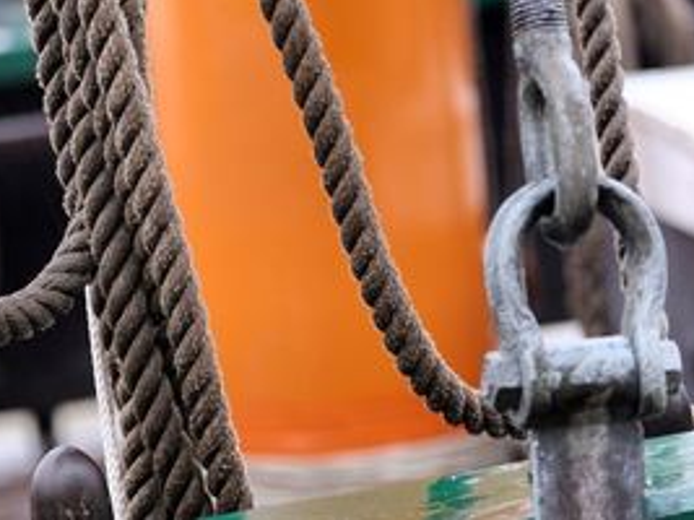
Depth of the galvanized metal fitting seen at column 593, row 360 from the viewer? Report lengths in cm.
150.0 cm.
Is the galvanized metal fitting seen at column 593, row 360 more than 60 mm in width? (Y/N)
Y.
